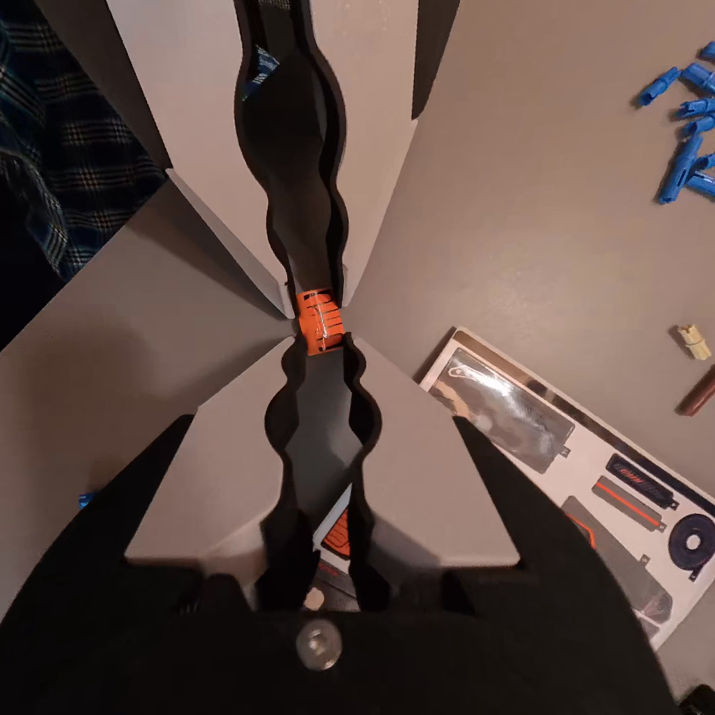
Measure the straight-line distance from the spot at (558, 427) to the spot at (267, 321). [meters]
roughly 0.12 meters
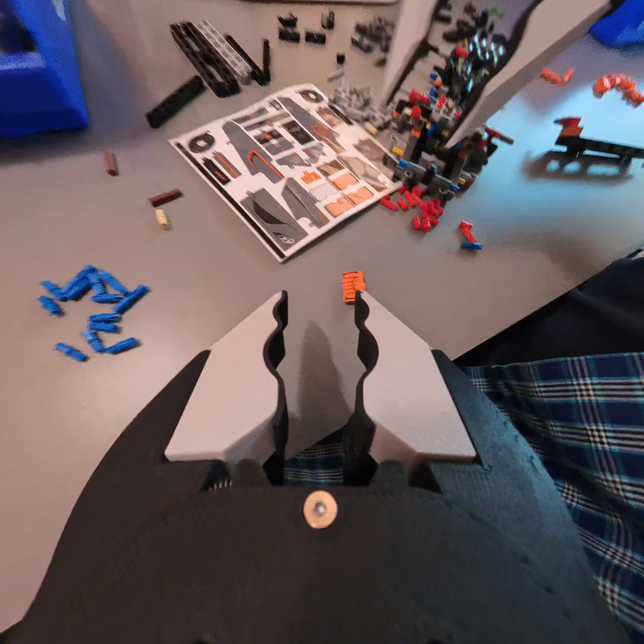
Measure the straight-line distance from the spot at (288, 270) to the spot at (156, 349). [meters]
roughly 0.10 meters
